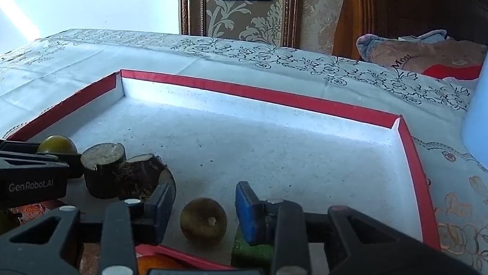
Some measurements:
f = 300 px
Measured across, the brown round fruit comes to 3 centimetres.
